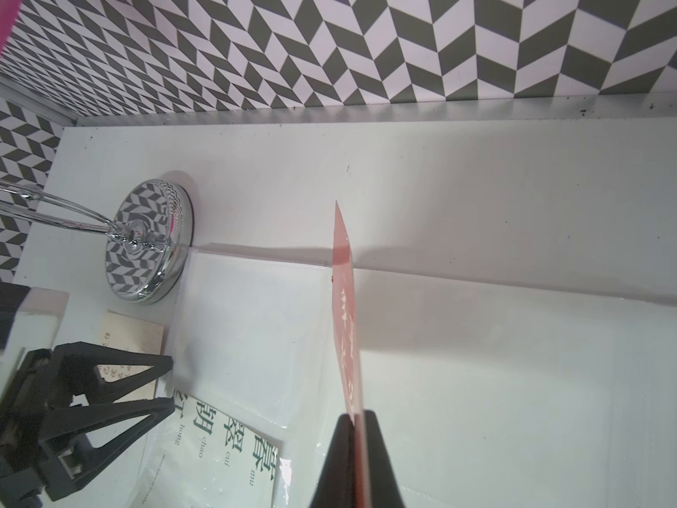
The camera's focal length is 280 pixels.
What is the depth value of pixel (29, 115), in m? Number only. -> 0.533
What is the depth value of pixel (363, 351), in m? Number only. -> 0.212
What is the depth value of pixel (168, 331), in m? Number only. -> 0.307
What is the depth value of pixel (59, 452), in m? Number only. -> 0.197
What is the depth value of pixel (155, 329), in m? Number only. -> 0.313
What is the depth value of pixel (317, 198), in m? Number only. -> 0.271
